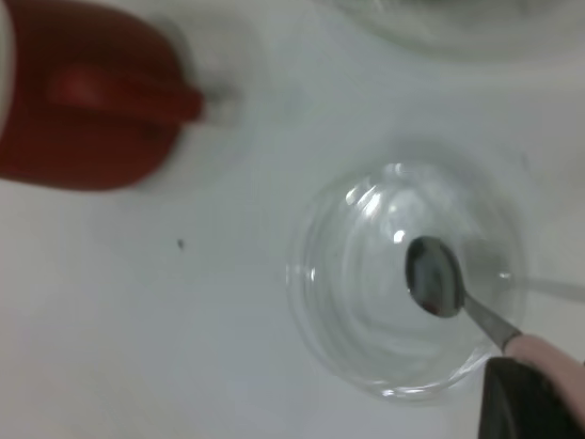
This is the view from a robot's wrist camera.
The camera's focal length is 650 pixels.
<question>How far away does the point at column 72, row 103 sit from the point where this was shot? Tell me briefly.</question>
<answer>Close to 0.260m.</answer>
<question>ok so the point at column 72, row 206 and the point at column 193, row 370, which one is further away from the camera in this shot
Tell me briefly.</question>
<answer>The point at column 72, row 206, I'd say.</answer>
<question>What is the depth value of the point at column 305, row 401? Tell me briefly.</question>
<answer>Estimated at 0.268m.</answer>
<question>Please tell me the depth of the point at column 273, row 276 as seen from the camera. Tell me briefly.</question>
<answer>Roughly 0.283m from the viewpoint.</answer>
<question>distance from camera to the point at column 121, row 185? Tell me briefly.</question>
<answer>About 0.326m.</answer>
